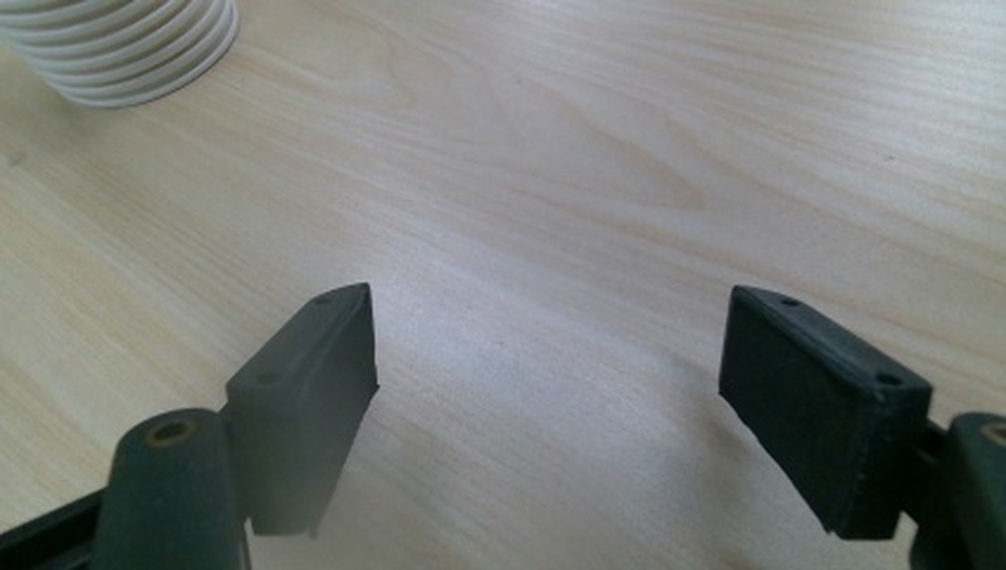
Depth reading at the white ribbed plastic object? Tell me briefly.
Looks like 0.163 meters.
